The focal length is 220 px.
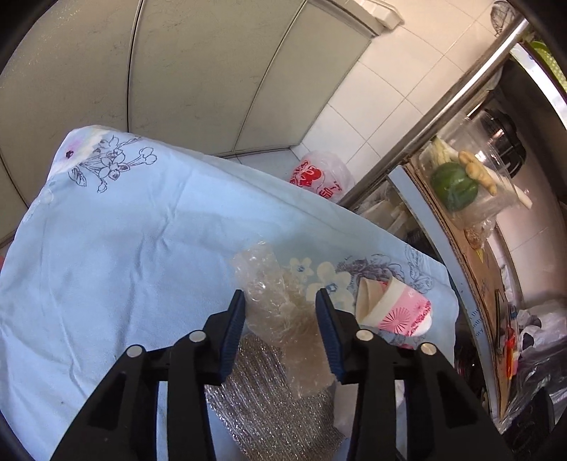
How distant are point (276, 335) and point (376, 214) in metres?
0.482

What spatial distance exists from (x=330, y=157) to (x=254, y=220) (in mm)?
778

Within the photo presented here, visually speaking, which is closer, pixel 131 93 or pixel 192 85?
pixel 131 93

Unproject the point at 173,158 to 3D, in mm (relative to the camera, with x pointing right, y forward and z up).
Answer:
(-92, 159, 70)

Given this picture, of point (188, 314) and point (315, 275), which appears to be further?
point (315, 275)

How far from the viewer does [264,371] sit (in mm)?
120

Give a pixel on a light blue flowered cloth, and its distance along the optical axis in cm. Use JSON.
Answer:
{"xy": [117, 248], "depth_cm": 12.2}

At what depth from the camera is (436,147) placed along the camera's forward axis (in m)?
0.316

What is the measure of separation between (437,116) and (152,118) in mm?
655

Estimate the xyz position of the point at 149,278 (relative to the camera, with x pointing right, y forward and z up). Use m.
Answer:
(-0.090, 0.126, -0.025)

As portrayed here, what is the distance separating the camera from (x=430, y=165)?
333 mm

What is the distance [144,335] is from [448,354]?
351 mm

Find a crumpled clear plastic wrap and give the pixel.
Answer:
(273, 301)

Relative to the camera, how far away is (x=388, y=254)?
8.73 inches

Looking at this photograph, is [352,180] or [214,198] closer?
[214,198]

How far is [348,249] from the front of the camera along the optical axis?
0.204 m

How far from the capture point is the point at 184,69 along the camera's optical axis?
0.369 meters

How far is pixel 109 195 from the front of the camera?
0.131 meters

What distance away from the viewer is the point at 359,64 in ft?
2.011
